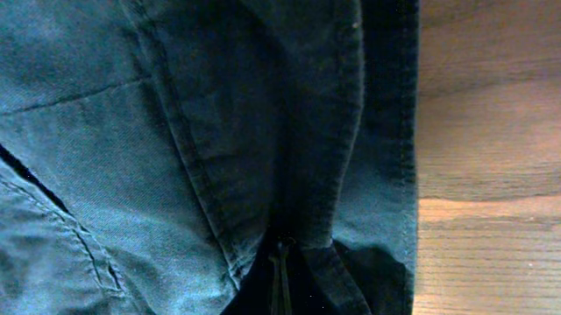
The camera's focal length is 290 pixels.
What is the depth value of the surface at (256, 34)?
about 6.7 cm
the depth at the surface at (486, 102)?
about 7.0 cm
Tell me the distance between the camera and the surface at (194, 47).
about 7.1 cm
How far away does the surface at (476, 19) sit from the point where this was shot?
about 6.1 cm
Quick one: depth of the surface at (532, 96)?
about 6.8 cm
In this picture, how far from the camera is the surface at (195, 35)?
about 6.9 cm
